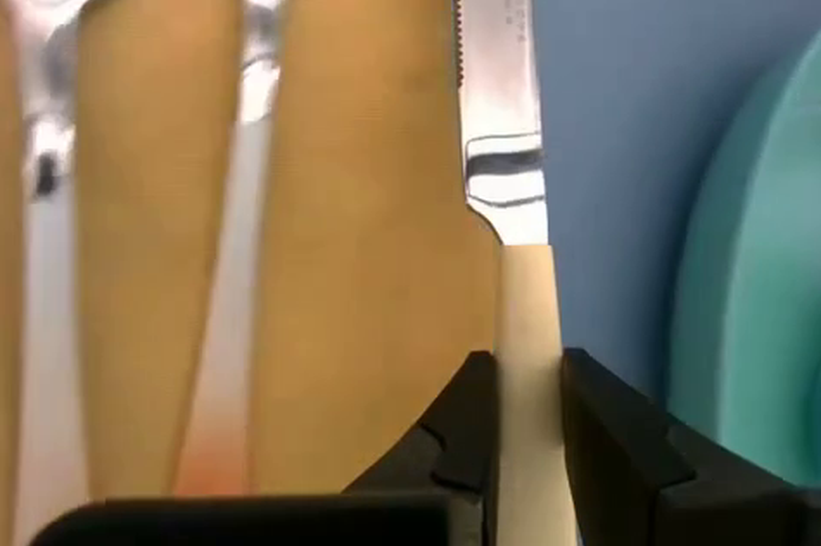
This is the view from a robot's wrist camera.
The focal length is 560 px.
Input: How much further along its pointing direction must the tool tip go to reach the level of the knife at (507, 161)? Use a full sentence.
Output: The remaining forward travel before the fingers are even with the knife at (507, 161) is 0.4 in.
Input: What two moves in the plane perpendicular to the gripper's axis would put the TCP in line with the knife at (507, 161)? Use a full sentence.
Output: To center the knife at (507, 161) on the tool axis, the gripper moves 0.1 in left and 1.5 in up.
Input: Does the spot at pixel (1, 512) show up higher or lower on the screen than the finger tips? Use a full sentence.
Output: In the picture, the spot at pixel (1, 512) appears lower than the finger tips.
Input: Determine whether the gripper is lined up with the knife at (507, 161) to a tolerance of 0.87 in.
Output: No.
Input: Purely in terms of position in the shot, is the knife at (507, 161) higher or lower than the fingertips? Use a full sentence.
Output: The knife at (507, 161) is higher in the shot.
